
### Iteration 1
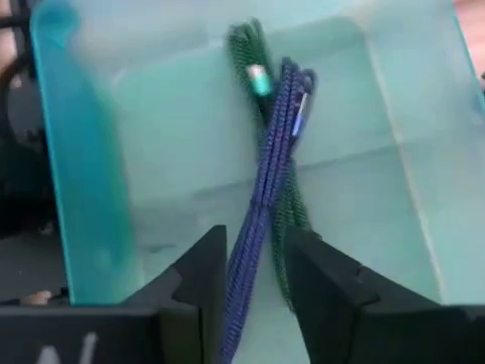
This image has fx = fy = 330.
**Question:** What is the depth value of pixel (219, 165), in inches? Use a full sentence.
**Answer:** Pixel (219, 165) lies at roughly 8.2 inches from the camera.


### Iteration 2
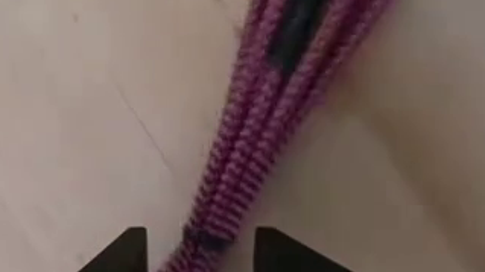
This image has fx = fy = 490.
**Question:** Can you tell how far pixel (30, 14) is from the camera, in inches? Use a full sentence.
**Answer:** Relative to the camera, pixel (30, 14) sits at a depth of 5.1 inches.

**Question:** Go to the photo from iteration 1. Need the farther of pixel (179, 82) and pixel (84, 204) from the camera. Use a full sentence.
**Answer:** Of the pair pixel (179, 82) and pixel (84, 204), the one farther out is pixel (179, 82).


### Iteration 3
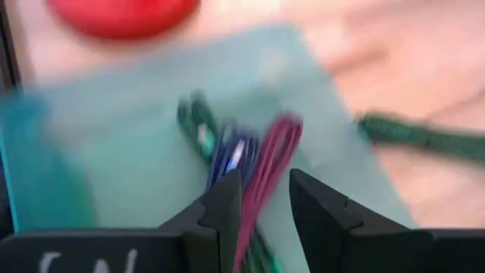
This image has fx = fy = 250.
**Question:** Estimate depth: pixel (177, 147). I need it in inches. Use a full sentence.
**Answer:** Relative to the camera, pixel (177, 147) sits at a depth of 8.0 inches.

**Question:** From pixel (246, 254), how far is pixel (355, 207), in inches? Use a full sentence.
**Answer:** The Euclidean distance from pixel (246, 254) to pixel (355, 207) measures 4.7 inches.

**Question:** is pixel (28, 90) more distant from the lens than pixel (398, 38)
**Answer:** nope

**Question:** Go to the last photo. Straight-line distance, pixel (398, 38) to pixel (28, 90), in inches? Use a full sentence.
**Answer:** Measured in 3D, the distance from pixel (398, 38) to pixel (28, 90) is 14.3 inches.

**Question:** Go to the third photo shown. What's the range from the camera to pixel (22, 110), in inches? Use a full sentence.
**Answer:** Measured from the camera, pixel (22, 110) is 5.8 inches away.

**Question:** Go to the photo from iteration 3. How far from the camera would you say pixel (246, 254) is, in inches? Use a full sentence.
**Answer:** The depth at pixel (246, 254) is 6.6 inches.

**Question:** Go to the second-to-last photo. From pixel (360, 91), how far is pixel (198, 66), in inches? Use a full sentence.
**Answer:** Taking depth into account, pixel (360, 91) and pixel (198, 66) are 1.5 inches apart.

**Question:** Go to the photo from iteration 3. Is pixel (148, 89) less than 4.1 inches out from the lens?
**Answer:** nope

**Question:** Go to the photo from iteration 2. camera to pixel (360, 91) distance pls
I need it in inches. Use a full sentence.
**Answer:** Pixel (360, 91) appears at a camera distance of 4.3 inches.

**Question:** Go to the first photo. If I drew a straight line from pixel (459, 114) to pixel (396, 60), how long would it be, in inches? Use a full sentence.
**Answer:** The estimated distance from pixel (396, 60) to pixel (459, 114) is 2.0 inches.

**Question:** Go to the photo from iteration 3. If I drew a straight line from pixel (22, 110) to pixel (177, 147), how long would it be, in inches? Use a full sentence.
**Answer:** Between pixel (22, 110) and pixel (177, 147), the distance is 4.0 inches.

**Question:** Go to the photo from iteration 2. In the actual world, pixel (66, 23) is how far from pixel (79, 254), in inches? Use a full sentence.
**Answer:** The actual distance between pixel (66, 23) and pixel (79, 254) is close to 2.5 inches.

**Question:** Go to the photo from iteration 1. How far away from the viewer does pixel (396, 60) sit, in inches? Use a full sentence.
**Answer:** Along the camera's viewing axis, pixel (396, 60) is 8.2 inches out.

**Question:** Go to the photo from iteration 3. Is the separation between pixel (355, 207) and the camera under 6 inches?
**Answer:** yep

